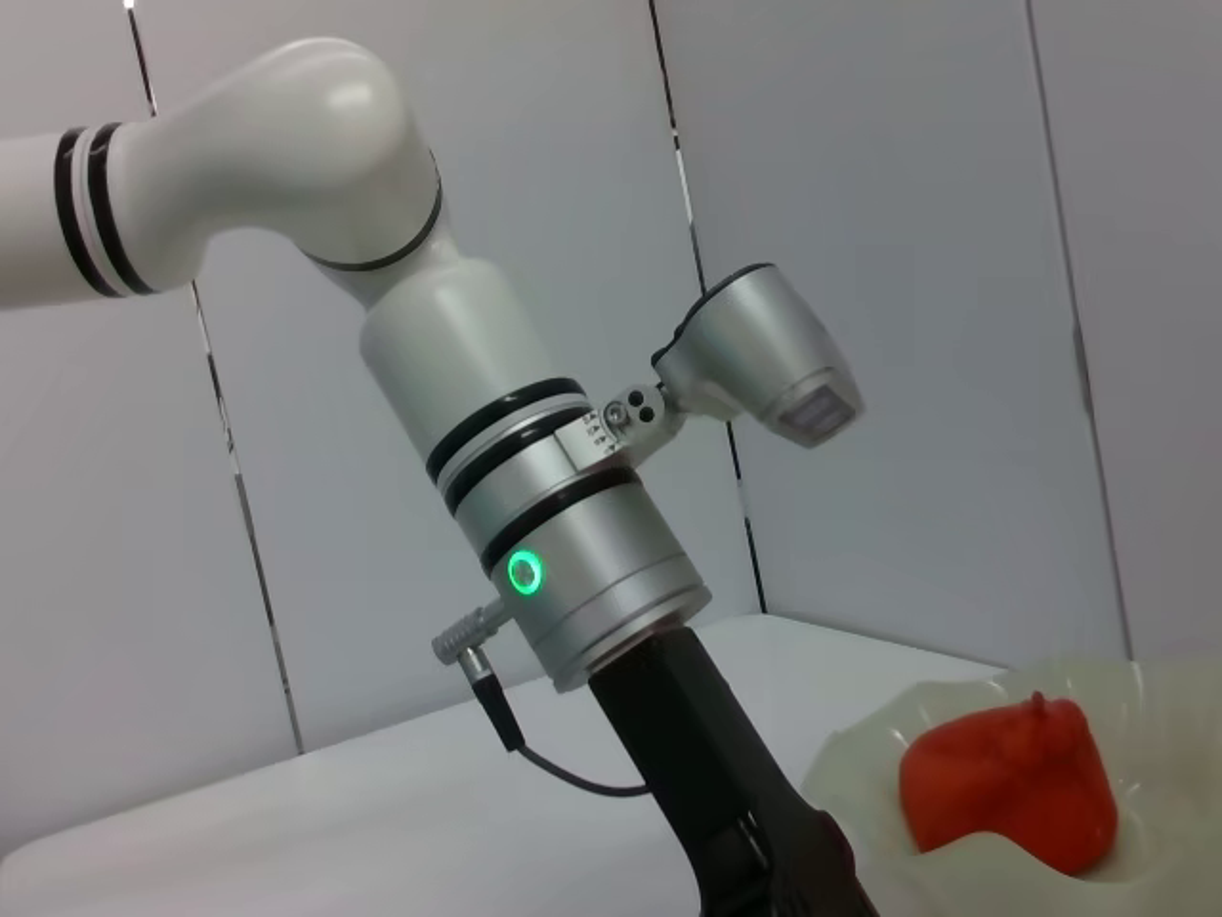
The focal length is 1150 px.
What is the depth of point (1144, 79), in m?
0.559
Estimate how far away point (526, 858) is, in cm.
61.2
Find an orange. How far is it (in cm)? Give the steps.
Location: (1009, 780)
Edge pixels: (910, 830), (1104, 768)
Apparent span = √((1104 - 910)² + (830 - 768)²) = 204 px
Actual span ≈ 8.3 cm
Distance = focal length · actual span / apparent span = 1150 · 8.3 / 204 = 46.8 cm
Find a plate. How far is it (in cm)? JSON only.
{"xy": [1165, 803], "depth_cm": 51.0}
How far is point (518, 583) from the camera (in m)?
0.390
